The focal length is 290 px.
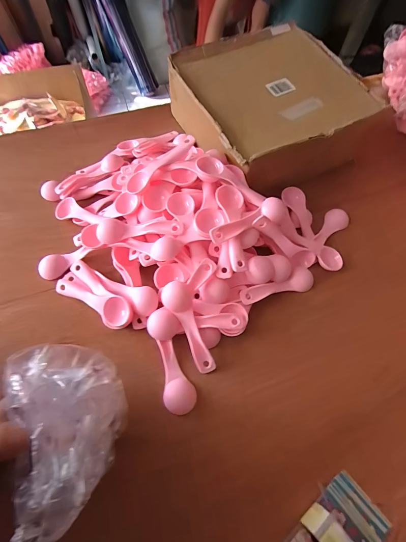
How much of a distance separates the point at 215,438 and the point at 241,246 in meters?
0.22

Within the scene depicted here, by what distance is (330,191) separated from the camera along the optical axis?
1.631ft

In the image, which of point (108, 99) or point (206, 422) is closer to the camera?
point (206, 422)

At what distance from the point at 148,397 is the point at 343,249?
1.119 ft

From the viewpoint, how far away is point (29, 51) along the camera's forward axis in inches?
85.42

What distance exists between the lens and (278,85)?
1.590 ft

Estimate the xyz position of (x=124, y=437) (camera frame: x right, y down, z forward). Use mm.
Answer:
(-84, 179, 316)

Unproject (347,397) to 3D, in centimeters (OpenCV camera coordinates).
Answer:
(16.8, 14.7, 34.2)

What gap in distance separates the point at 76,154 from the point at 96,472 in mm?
510

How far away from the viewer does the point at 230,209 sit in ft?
1.22

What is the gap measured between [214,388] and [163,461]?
0.09 m

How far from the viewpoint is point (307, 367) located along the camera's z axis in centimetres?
35.5

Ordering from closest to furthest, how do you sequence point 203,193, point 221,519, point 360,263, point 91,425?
point 91,425, point 221,519, point 203,193, point 360,263

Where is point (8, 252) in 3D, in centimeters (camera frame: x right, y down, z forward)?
(-28.2, -2.6, 42.6)

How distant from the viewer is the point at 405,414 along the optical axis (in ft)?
1.10

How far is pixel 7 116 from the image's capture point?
49.42 inches

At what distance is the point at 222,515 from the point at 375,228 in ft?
1.45

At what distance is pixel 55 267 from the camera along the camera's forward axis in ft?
1.30

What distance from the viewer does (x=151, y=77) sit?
2.46 m

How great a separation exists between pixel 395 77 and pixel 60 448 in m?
0.85

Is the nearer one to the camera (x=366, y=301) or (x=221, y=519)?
(x=221, y=519)

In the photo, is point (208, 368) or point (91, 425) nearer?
point (91, 425)

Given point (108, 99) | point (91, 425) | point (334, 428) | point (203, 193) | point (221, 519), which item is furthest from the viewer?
point (108, 99)
